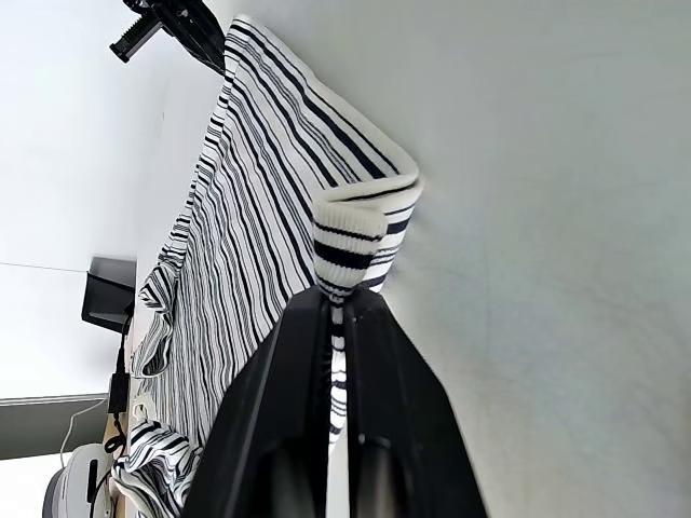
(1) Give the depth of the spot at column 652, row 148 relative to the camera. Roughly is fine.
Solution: The depth is 0.08 m.
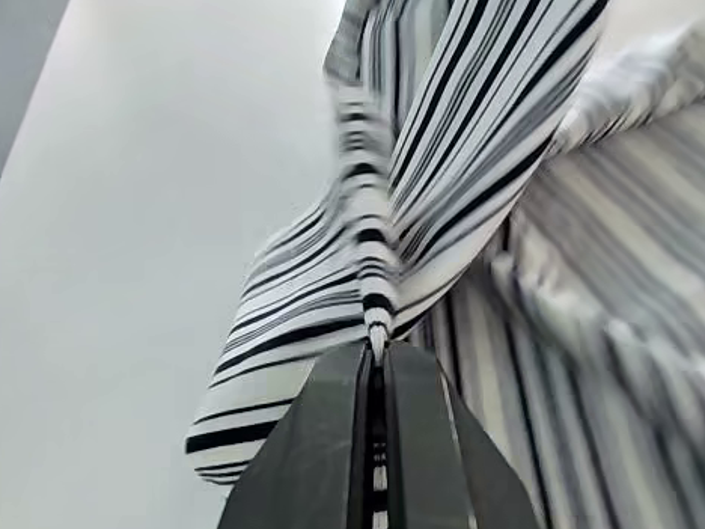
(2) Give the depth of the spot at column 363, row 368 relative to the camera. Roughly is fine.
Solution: The depth is 0.08 m.
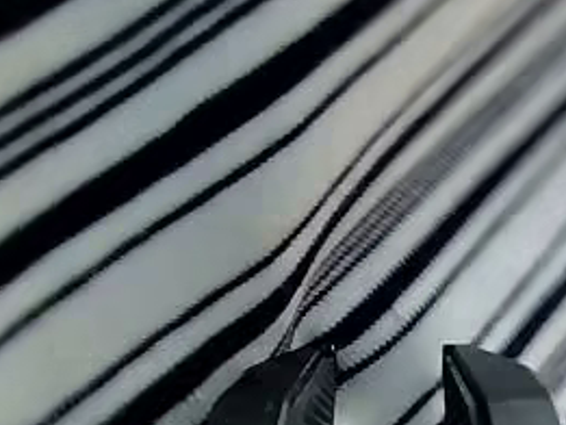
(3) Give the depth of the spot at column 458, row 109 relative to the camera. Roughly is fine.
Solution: The depth is 0.11 m.
